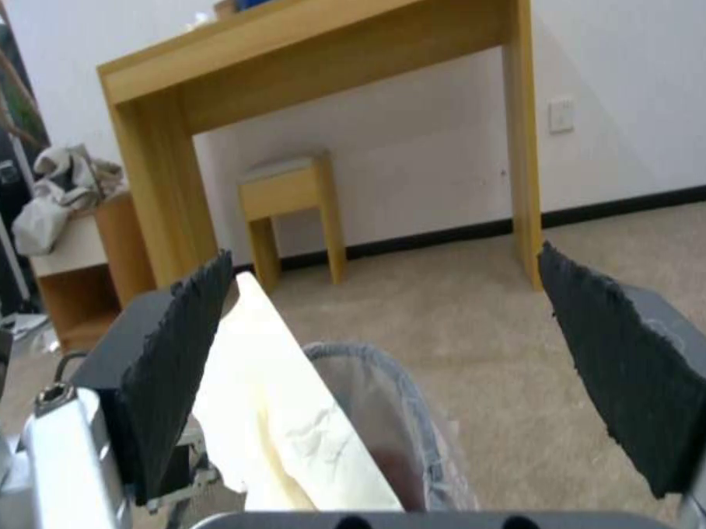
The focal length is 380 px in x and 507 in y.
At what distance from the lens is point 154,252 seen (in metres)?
1.430

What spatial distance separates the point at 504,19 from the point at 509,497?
1066mm

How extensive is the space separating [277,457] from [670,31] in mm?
1669

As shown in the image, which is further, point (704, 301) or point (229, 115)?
point (229, 115)

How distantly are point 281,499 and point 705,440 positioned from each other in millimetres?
264

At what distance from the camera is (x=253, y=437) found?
0.285m

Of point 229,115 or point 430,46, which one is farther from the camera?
point 229,115

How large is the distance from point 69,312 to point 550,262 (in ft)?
6.492

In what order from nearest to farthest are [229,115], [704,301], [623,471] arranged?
[623,471]
[704,301]
[229,115]

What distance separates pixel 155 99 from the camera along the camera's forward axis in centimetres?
150.4

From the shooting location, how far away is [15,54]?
2.343 meters

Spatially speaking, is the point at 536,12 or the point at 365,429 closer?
the point at 365,429

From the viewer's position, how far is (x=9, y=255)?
7.187 feet

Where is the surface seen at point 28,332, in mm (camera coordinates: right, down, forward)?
(-1677, 262, 1969)

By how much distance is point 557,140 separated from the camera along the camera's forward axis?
4.722ft

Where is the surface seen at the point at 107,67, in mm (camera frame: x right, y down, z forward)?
(-823, -498, 1279)

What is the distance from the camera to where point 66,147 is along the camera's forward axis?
1.455 m

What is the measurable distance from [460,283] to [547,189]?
519 mm

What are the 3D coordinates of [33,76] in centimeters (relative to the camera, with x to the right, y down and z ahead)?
(-161.9, -71.7, 194.2)

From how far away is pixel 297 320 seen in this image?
1364 mm

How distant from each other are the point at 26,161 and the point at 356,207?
7.561 feet

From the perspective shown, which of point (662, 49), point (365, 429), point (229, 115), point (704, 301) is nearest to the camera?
point (365, 429)

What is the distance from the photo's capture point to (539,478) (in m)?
0.634
